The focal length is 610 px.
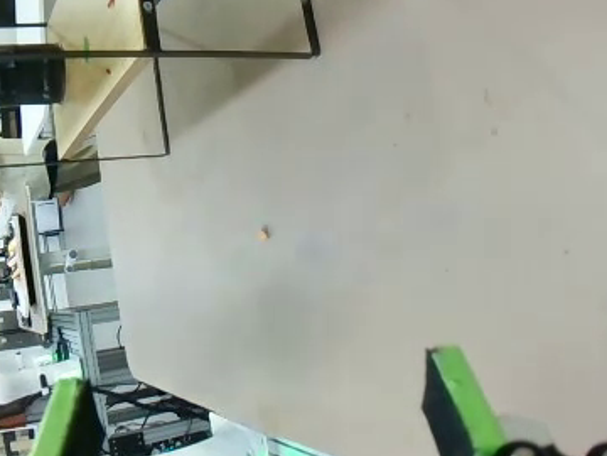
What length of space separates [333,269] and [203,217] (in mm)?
285

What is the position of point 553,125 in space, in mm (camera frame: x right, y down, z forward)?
(150, -58, 335)

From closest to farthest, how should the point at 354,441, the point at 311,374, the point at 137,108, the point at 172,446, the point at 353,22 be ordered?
1. the point at 353,22
2. the point at 354,441
3. the point at 311,374
4. the point at 137,108
5. the point at 172,446

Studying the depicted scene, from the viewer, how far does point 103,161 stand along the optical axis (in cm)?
116.5

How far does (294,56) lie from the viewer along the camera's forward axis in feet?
1.73

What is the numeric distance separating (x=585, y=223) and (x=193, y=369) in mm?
672

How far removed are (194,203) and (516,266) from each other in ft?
1.68

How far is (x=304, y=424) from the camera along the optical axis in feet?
2.03

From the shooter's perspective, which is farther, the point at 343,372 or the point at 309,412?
the point at 309,412

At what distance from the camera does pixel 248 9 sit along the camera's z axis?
0.61 metres

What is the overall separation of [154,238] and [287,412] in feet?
1.38

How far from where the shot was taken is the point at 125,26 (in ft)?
1.50

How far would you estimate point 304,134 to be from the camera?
0.56m

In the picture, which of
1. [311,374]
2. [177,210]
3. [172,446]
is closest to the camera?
[311,374]

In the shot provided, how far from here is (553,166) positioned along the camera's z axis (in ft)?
1.11

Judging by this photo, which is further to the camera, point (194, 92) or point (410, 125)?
point (194, 92)

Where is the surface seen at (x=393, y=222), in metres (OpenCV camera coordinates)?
(0.071, -0.004, 0.469)

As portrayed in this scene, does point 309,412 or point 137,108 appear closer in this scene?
point 309,412

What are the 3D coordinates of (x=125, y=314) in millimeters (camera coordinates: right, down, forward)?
(-349, 175, 1155)

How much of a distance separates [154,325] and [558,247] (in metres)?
0.79

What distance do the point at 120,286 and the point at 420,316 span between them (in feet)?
2.76

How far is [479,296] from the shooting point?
0.40 m

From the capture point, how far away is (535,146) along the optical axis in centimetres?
34.9
